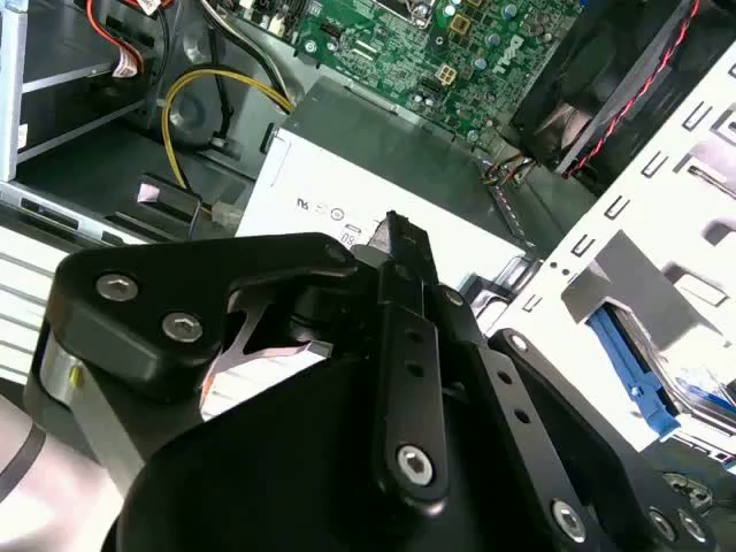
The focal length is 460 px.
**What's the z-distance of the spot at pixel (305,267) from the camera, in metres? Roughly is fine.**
0.11 m

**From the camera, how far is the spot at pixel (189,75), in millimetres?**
286 mm

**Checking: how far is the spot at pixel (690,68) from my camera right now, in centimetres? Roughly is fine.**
18 cm

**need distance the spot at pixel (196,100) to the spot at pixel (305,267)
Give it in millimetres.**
288 mm

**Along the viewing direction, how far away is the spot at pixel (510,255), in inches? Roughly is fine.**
9 in

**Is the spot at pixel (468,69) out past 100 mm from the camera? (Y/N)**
Y

